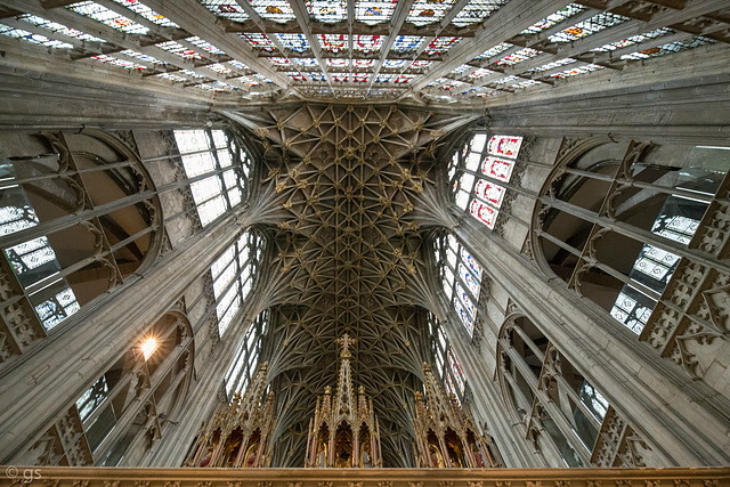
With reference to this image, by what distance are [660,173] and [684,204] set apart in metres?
2.16

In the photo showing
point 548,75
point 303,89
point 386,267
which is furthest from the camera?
point 386,267

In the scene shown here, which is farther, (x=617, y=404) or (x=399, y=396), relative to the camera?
(x=399, y=396)

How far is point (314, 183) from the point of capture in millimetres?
20547

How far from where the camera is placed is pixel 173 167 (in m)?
12.9

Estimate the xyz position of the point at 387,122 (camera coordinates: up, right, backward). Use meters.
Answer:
(6.70, 1.23, -19.38)

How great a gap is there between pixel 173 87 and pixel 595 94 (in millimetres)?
12634

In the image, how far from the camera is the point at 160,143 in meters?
12.2

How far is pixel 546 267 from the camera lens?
456 inches

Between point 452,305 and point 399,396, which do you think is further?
point 399,396

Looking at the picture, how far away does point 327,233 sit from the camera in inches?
896

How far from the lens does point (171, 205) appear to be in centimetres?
1270

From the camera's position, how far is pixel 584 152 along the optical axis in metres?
10.5

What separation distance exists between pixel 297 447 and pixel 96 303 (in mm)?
20777

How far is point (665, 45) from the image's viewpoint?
724cm

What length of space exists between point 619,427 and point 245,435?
8.22m

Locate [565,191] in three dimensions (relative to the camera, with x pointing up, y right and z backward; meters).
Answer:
(1.74, 6.66, -11.62)

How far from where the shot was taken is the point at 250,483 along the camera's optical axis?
503 cm

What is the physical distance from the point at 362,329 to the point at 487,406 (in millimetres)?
12710

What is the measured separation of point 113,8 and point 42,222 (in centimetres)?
502

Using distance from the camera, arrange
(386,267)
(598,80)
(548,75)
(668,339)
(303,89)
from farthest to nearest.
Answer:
(386,267), (303,89), (548,75), (598,80), (668,339)

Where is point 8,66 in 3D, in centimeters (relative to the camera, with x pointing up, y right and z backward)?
(324, -652, -640)
